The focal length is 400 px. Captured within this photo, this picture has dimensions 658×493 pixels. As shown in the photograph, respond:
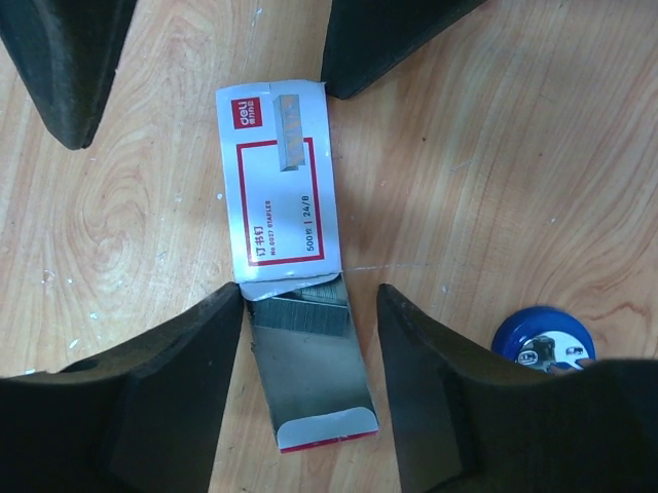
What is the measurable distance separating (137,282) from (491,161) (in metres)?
0.144

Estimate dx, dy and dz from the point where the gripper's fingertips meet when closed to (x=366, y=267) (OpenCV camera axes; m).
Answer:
(0.022, -0.010, 0.005)

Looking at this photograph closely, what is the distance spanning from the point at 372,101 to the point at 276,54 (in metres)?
0.040

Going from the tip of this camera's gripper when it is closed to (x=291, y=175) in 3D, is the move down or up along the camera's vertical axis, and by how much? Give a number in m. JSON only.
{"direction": "up", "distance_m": 0.043}

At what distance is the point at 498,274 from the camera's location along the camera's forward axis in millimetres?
154

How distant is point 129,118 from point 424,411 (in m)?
0.143

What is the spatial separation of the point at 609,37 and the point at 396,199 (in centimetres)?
10.0

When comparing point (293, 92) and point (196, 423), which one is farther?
point (293, 92)

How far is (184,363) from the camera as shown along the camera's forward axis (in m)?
0.091

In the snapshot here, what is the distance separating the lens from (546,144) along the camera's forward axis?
0.151 metres

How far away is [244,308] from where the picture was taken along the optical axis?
0.153m

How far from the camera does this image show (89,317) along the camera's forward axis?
6.10 inches

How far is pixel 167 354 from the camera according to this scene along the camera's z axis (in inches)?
3.30

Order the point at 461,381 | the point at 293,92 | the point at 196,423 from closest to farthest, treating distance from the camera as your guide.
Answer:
the point at 461,381
the point at 196,423
the point at 293,92

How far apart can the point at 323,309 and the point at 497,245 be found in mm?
71

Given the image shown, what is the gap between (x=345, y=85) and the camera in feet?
0.459

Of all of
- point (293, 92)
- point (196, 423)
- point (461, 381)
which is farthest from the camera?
point (293, 92)

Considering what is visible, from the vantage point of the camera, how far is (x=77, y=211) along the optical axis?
15.2 centimetres

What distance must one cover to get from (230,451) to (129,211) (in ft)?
0.337

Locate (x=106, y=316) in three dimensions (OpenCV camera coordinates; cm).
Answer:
(-8.6, 2.9, 15.5)

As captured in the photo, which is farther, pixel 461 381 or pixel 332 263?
pixel 332 263

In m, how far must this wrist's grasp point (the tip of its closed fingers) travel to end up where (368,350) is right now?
0.033

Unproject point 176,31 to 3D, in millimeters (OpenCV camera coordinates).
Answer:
(-56, -80, 148)

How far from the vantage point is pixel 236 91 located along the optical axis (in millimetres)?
137

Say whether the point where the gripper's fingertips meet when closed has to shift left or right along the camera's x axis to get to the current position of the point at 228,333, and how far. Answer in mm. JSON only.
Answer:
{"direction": "left", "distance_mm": 25}

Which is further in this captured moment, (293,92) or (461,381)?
(293,92)

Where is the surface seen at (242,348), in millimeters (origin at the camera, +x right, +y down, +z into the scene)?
(-33, 41, 156)
